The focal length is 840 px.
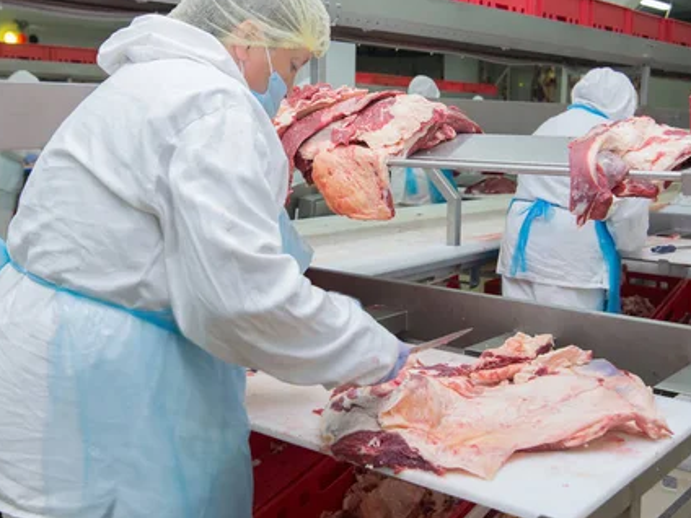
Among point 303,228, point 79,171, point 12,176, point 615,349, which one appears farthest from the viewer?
point 12,176

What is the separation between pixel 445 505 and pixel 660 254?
2144 mm

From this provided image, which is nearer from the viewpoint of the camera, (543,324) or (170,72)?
(170,72)

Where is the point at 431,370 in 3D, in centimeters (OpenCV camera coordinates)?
(22, 29, 223)

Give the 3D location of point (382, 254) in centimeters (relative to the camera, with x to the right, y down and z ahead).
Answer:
(16, -2, 370)

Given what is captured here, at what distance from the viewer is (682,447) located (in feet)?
5.75

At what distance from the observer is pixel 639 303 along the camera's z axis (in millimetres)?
4471

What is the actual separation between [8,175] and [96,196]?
510 cm

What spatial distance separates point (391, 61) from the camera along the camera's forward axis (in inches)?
742

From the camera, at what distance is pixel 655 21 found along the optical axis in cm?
596

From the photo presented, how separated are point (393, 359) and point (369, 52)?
1674cm

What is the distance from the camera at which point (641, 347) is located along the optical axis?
235cm

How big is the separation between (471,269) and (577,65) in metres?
2.12

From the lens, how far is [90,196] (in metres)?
1.54

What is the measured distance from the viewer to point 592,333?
96.9 inches

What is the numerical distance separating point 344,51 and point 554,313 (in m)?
4.30

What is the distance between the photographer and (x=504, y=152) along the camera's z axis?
7.22 feet

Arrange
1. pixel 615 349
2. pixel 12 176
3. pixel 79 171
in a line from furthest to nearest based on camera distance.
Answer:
pixel 12 176 → pixel 615 349 → pixel 79 171

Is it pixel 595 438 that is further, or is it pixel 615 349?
pixel 615 349

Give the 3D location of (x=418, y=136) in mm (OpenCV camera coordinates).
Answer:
(211, -360, 2455)

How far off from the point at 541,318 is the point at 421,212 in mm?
2749

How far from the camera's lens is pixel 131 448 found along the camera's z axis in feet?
5.24

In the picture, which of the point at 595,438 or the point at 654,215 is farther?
the point at 654,215
